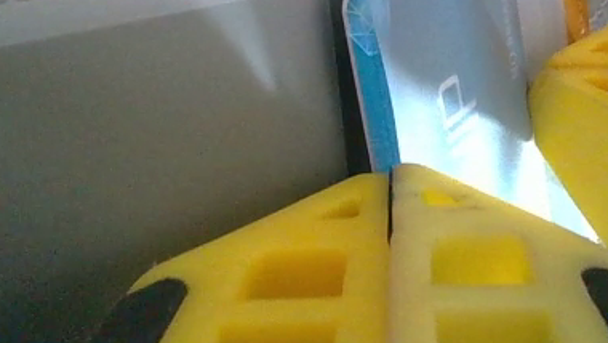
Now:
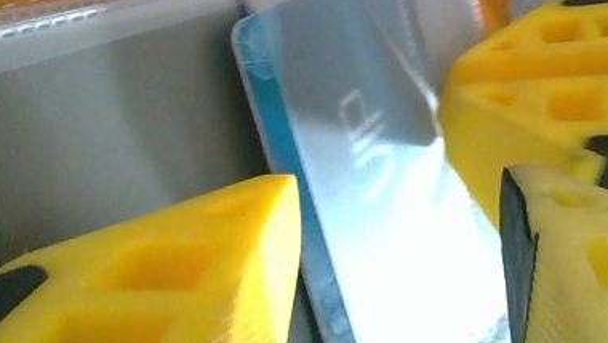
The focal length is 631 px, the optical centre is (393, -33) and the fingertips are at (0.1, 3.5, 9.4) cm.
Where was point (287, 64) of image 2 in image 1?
[392, 41]
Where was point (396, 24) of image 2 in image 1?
[497, 9]
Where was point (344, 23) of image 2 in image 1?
[449, 2]
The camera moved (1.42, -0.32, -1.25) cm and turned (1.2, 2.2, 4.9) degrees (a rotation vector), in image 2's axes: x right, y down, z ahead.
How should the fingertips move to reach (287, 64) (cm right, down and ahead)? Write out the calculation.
Same point in image 1: (392, 41)
Lens distortion: small
Without the rotation = (392, 41) rotated by (-1.2, -2.2, -4.9) degrees = (375, 55)
Shift in x = 375 − 287 = 88 px
Pixels from centre = 375 − 393 = -18 px
Depth = (focal length × move right − pixels from centre × move ahead) ÷ shift = (631 × 1.42 − (-18) × (-1.25)) ÷ 88 = (896.02 − 22.5) ÷ 88 = 873.52 ÷ 88 = 9.9 cm
Right of the camera = (x − centre x) × depth ÷ focal length = (287 − 393) × 9.9 ÷ 631 = -1.7 cm
Down from the camera = (y − centre y) × depth ÷ focal length = (64 − (-33)) × 9.9 ÷ 631 = 1.5 cm
Offset = (right, down, depth) − fingertips = (-1.7, 1.5, 9.9) − (0.1, 3.5, 9.4) = (-1.8, -2.0, 0.5) cm
Between the fingers? maybe
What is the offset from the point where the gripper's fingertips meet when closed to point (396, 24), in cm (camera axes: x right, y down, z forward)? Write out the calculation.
Same point in image 1: (497, 9)
Lens distortion: small
Without the rotation = (497, 9) rotated by (-1.2, -2.2, -4.9) degrees = (476, 14)
Shift in x = 476 − 396 = 80 px
Pixels from centre = 476 − 393 = 83 px
Depth = (focal length × move right − pixels from centre × move ahead) ÷ shift = (631 × 1.42 − 83 × (-1.25)) ÷ 80 = (896.02 − (-103.75)) ÷ 80 = 999.77 ÷ 80 = 12.5 cm
Right of the camera = (x − centre x) × depth ÷ focal length = (396 − 393) × 12.5 ÷ 631 = 0.1 cm
Down from the camera = (y − centre y) × depth ÷ focal length = (24 − (-33)) × 12.5 ÷ 631 = 1.1 cm
Offset = (right, down, depth) − fingertips = (0.1, 1.1, 12.5) − (0.1, 3.5, 9.4) = (0.0, -2.4, 3.1) cm
Between the fingers? no
